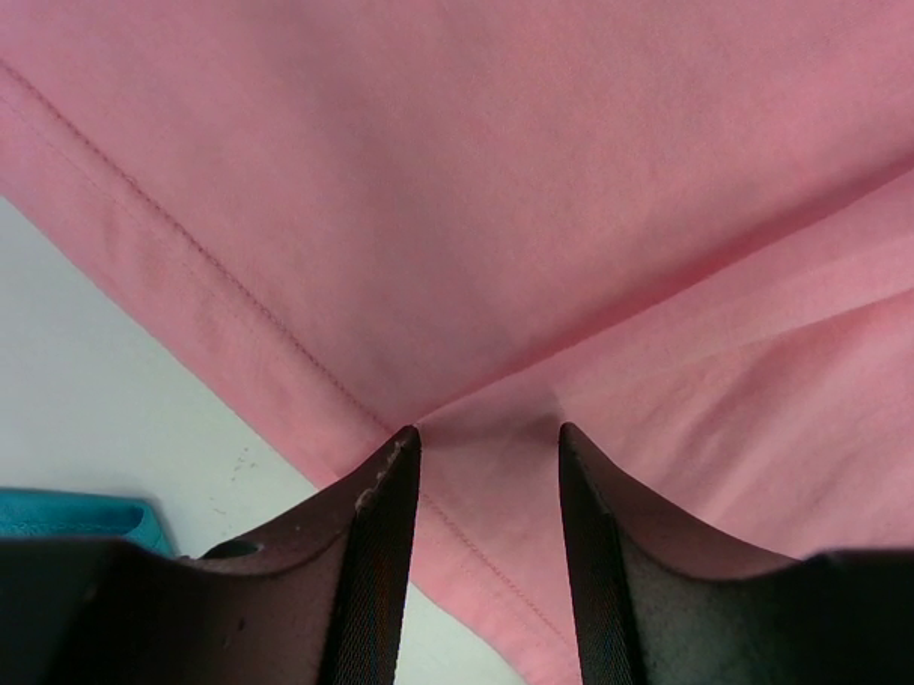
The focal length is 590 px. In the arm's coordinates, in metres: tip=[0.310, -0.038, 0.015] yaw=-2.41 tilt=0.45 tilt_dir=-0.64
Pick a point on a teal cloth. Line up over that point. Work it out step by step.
Teal cloth: at (32, 512)
Where the gripper would land: (486, 422)
Gap right in the image ≈ -0.140 m
Gap up in the image ≈ -0.036 m
Image right, in the arm's axes = (cos(yaw), sin(yaw)) = (cos(-2.41), sin(-2.41)) = (-0.744, -0.668)
Image up, in the arm's axes = (-sin(yaw), cos(yaw)) = (0.668, -0.744)
Move = gap right × image right + gap up × image up = -0.140 × (-0.744, -0.668) + (-0.036) × (0.668, -0.744) = (0.080, 0.120) m
Goal = tip + move = (0.310, -0.038) + (0.080, 0.120) = (0.390, 0.082) m
Distance to move = √(0.080² + 0.120²) = 0.144 m
Already lined up (within 0.02 m)? 0.144 ≥ 0.02, so no
